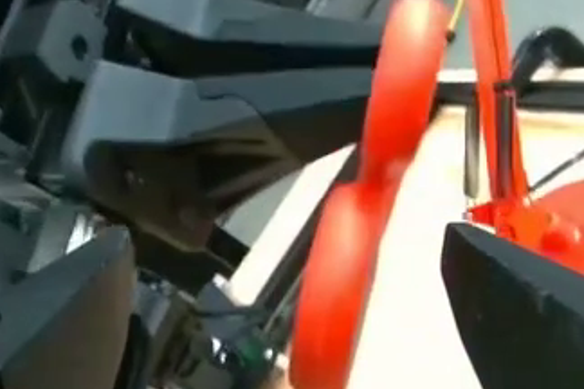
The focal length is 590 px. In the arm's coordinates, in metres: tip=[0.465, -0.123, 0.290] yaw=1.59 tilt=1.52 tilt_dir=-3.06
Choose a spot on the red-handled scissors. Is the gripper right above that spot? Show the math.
Red-handled scissors: pixel (361, 213)
Going straight down, the gripper lands at: (309, 258)
Offset right in the picture ~ 0.013 m
Offset up in the picture ~ 0.002 m
Picture right, in the arm's axes = (cos(yaw), sin(yaw)) = (cos(1.59), sin(1.59)) = (-0.019, 1.000)
Picture up, in the arm's axes = (-sin(yaw), cos(yaw)) = (-1.000, -0.019)
Move = offset right * picture right + offset up * picture up = 0.013 * (-0.019, 1.000) + 0.002 * (-1.000, -0.019) = (-0.002, 0.013) m
Target = tip + move = (0.465, -0.123) + (-0.002, 0.013) = (0.463, -0.110) m
Distance to move = sqrt((-0.002)**2 + 0.013**2) = 0.013 m
Lined up (within 0.02 m)? 0.013 < 0.02, so yes
